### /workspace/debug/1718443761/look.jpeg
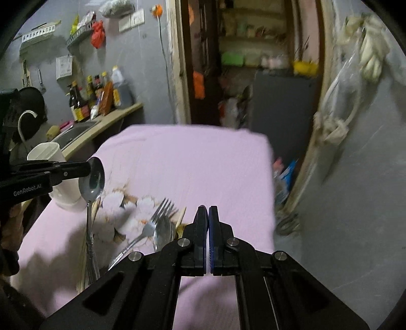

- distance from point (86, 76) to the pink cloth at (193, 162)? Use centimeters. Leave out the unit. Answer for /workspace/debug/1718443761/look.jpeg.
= 111.0
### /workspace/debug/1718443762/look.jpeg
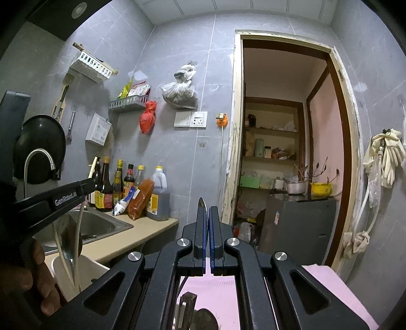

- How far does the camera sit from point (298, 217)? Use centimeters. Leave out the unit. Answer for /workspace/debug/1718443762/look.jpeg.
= 92.3
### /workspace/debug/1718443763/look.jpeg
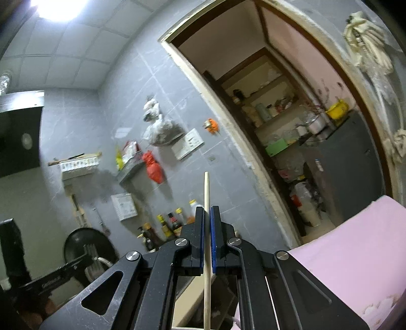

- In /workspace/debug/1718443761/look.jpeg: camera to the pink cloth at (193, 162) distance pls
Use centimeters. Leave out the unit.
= 32.4
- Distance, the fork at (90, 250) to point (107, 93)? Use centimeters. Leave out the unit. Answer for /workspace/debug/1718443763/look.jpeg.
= 120.4
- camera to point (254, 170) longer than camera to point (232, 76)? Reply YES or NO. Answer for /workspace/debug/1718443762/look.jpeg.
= YES.
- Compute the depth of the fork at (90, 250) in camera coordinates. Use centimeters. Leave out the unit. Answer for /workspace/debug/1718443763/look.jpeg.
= 53.6
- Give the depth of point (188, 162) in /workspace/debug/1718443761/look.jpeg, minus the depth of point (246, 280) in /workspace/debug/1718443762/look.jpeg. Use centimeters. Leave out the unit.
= 27.7
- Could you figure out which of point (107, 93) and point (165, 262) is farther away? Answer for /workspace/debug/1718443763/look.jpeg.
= point (107, 93)
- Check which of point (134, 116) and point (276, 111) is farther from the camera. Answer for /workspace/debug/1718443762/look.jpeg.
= point (276, 111)
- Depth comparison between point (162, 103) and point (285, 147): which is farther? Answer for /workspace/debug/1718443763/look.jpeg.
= point (285, 147)
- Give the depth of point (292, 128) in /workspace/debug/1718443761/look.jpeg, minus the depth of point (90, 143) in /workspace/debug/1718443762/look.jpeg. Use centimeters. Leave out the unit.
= 26.1
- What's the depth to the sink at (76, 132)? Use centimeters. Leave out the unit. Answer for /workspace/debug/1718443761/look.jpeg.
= 67.8
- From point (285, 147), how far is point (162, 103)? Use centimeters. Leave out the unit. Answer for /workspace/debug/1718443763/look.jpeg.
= 140.7
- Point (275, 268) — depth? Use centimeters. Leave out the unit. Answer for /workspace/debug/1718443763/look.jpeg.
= 6.0
